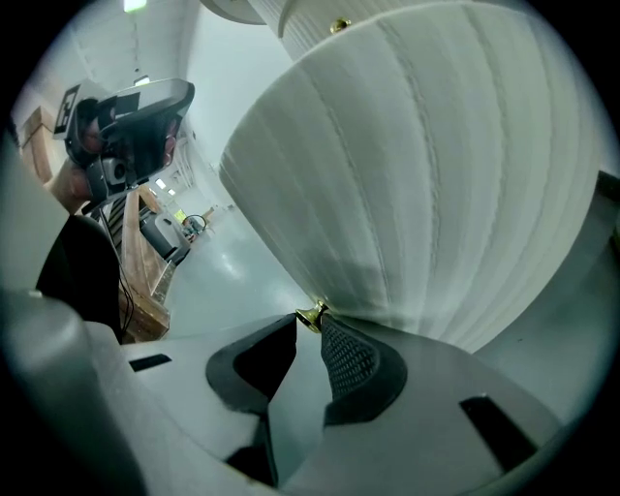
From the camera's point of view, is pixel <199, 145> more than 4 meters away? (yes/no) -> no
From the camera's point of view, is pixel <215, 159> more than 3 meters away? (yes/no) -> no
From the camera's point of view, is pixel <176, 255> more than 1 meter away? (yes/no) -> yes
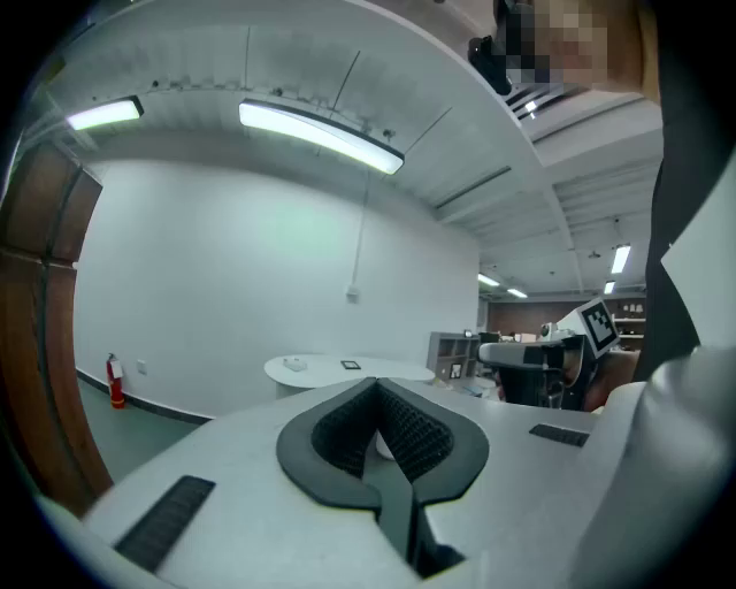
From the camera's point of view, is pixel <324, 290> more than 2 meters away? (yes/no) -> no
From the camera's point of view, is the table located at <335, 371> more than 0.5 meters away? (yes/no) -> yes
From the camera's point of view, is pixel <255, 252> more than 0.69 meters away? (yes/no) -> yes
